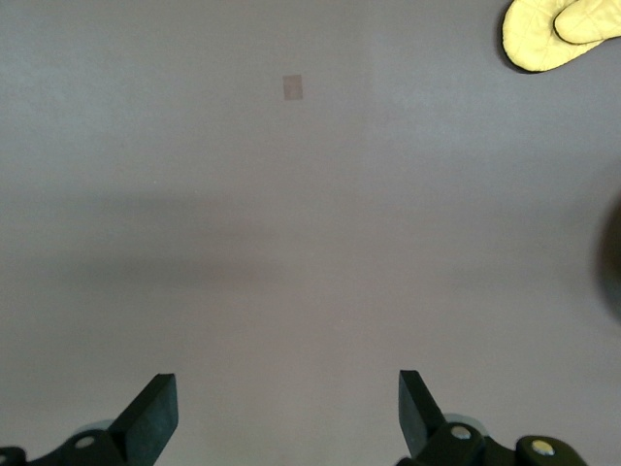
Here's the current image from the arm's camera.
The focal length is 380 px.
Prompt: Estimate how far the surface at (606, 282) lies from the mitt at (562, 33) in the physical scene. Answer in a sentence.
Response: The vector from the mitt at (562, 33) to the surface at (606, 282) has a length of 35.7 cm.

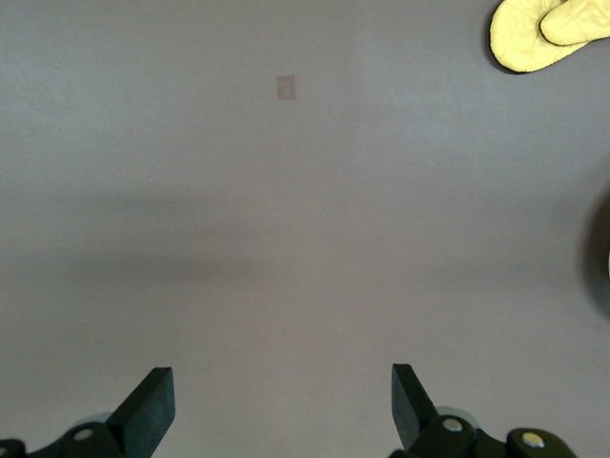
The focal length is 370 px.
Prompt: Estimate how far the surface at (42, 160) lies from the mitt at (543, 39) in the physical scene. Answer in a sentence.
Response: The vector from the mitt at (543, 39) to the surface at (42, 160) has a length of 67.2 cm.

